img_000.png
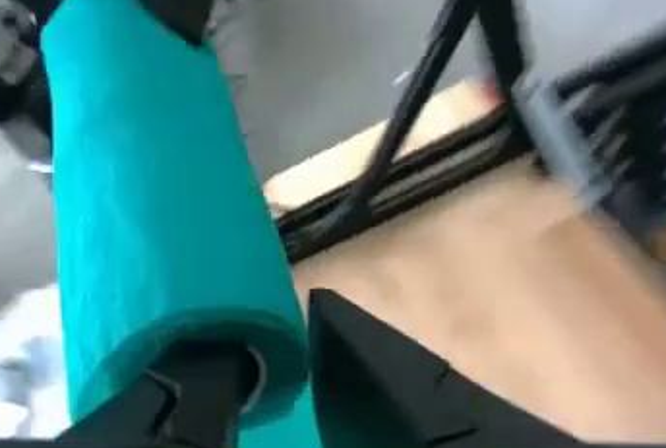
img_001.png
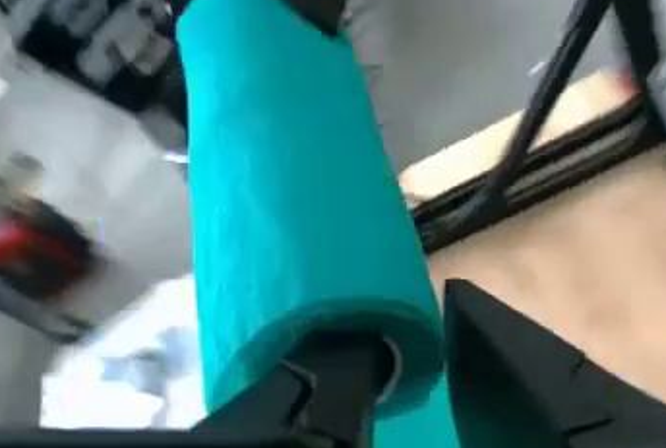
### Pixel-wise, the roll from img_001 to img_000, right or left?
left

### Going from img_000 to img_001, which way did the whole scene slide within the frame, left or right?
right

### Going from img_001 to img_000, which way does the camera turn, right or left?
right

